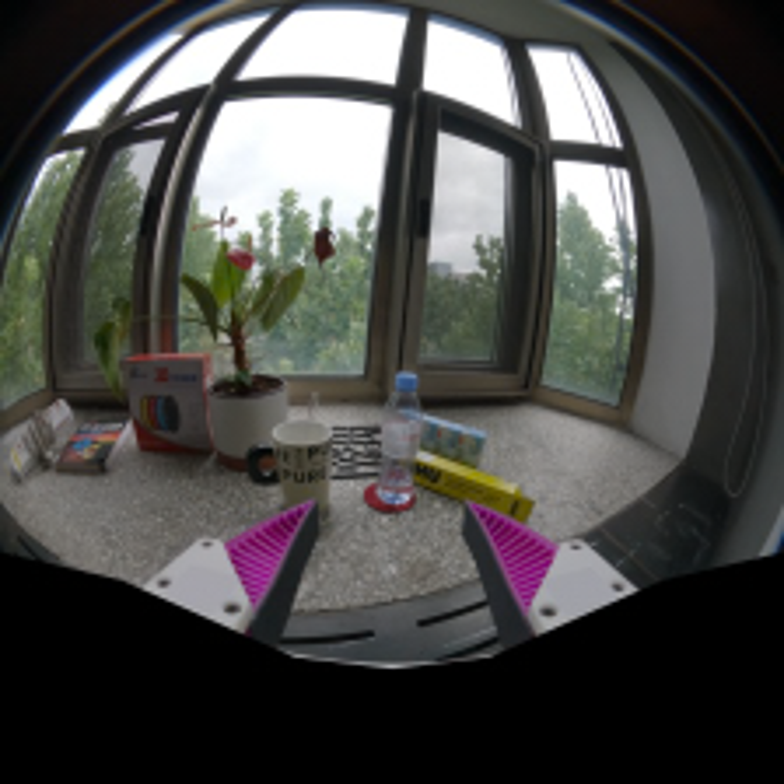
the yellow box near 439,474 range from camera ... 52.8 centimeters
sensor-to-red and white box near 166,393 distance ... 50.2 centimeters
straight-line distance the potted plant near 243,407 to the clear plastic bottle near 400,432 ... 28.2 centimeters
